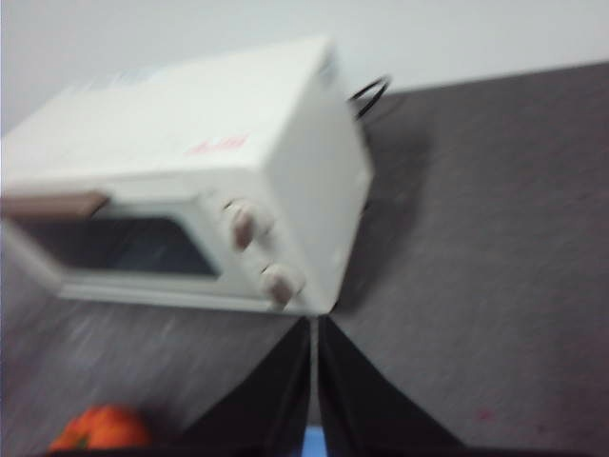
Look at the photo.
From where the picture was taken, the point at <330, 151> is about 39 cm away.
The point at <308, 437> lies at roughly 29 cm from the camera.
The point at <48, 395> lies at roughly 45 cm from the camera.
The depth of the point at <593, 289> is 36 cm.
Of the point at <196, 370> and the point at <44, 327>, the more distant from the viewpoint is the point at <44, 327>.
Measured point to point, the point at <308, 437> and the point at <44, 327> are 40 cm apart.
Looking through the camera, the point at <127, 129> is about 37 cm away.
